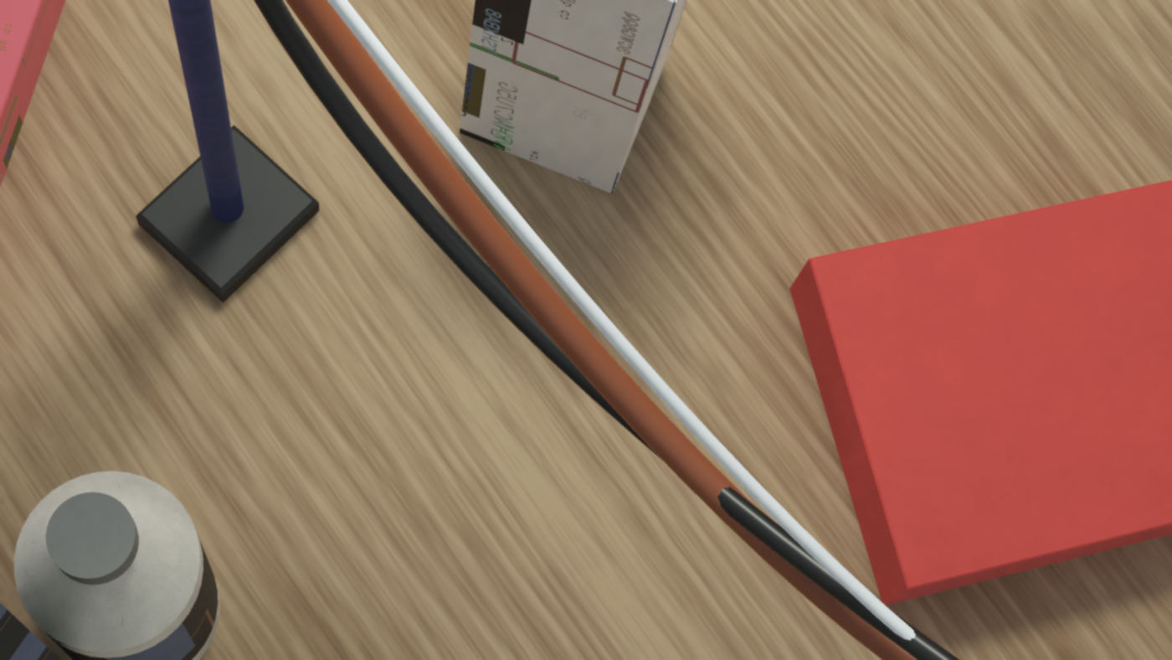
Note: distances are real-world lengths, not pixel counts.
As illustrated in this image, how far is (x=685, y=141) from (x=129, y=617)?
35.0 centimetres

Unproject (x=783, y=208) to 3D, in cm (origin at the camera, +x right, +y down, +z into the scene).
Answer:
(9.0, -5.6, 93.5)

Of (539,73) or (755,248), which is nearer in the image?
(539,73)

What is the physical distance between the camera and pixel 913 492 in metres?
0.857

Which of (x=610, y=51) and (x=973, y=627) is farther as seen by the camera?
(x=973, y=627)

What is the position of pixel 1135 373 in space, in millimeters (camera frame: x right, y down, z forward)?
(237, 19, 883)

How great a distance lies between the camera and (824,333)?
2.904ft

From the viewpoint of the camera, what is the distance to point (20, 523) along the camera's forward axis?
33.82 inches

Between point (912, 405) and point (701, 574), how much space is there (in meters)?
0.116

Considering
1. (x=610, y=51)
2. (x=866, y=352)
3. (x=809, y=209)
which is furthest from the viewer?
(x=809, y=209)

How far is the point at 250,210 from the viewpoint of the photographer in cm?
89.3

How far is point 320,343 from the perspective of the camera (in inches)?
35.22

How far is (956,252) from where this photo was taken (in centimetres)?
89.0

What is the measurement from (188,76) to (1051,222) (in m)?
0.384

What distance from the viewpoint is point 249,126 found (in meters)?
0.920

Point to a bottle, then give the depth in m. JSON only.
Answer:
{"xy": [117, 571], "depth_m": 0.703}

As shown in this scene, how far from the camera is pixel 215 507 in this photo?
0.869 metres

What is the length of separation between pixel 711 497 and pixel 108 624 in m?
0.224
